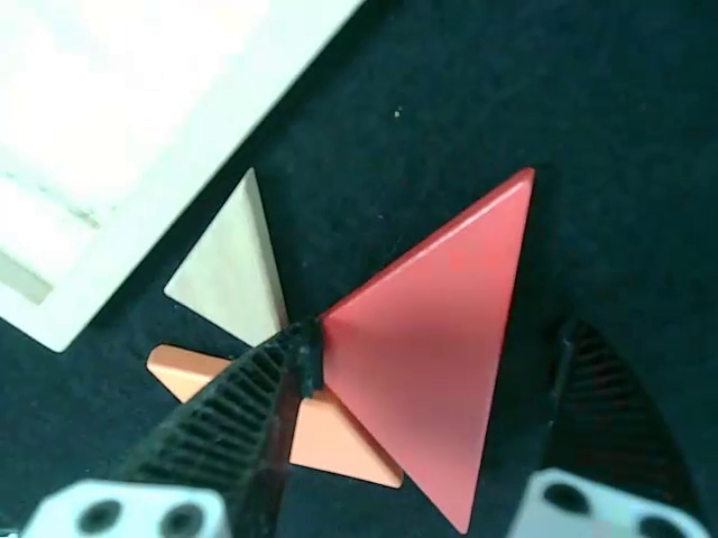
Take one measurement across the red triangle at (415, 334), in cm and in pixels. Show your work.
Real size ≈ 4.1 cm
Edge pixels: (322, 317), (500, 351)
Apparent size = √((500 - 322)² + (351 - 317)²) = 181 px
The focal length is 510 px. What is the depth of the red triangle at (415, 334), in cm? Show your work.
Distance = focal length × real size / apparent size = 510 × 4.1 / 181 = 11.6 cm
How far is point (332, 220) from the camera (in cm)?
10.6
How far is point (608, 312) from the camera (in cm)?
11.3
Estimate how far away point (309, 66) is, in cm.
9.1
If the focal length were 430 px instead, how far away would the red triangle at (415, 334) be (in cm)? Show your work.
Distance = focal length × real size / apparent size = 430 × 4.1 / 181 = 9.7 cm
